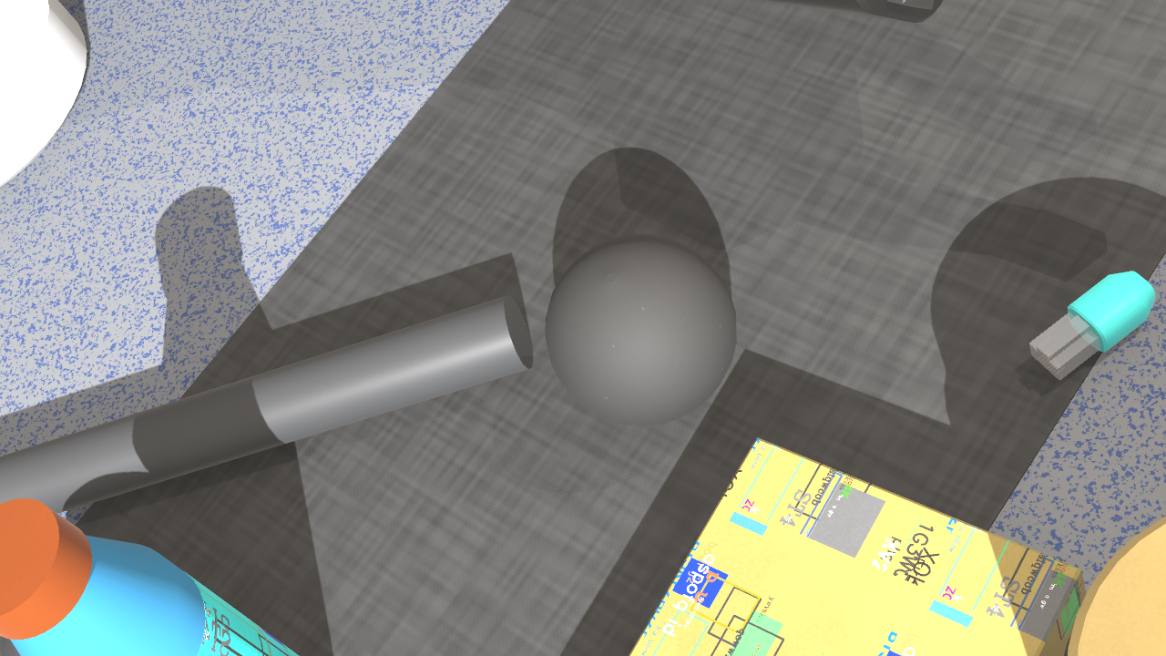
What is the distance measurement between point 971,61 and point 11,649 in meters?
0.35

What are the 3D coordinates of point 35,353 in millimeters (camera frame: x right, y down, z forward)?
(-206, 10, 583)

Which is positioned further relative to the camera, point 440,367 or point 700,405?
point 440,367

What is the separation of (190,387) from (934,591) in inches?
11.15

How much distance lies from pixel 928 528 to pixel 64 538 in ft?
0.68

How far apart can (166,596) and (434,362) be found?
0.430ft

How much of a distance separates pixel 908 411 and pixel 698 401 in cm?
6.1

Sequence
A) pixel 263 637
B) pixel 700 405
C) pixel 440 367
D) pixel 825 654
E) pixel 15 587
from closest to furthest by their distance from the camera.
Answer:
pixel 15 587 → pixel 825 654 → pixel 263 637 → pixel 700 405 → pixel 440 367

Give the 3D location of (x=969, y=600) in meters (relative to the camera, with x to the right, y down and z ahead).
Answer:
(0.094, 0.066, 0.375)

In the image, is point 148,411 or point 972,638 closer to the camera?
point 972,638

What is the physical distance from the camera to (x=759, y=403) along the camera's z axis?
466 mm

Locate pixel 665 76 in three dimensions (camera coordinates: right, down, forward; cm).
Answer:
(2.9, -8.9, 54.8)

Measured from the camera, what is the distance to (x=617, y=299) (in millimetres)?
433

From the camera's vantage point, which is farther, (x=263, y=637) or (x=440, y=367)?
(x=440, y=367)

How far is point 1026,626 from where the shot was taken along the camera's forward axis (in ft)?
1.20

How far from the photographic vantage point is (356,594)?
478 mm

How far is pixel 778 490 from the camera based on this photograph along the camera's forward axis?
1.337 ft

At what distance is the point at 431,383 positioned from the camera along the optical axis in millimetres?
490

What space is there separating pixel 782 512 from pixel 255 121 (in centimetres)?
30.3

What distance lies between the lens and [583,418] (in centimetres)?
48.4

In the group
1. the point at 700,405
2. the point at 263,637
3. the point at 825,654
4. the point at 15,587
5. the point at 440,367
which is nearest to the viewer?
the point at 15,587

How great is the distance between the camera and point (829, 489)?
15.86 inches

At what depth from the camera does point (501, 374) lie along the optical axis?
1.610 ft
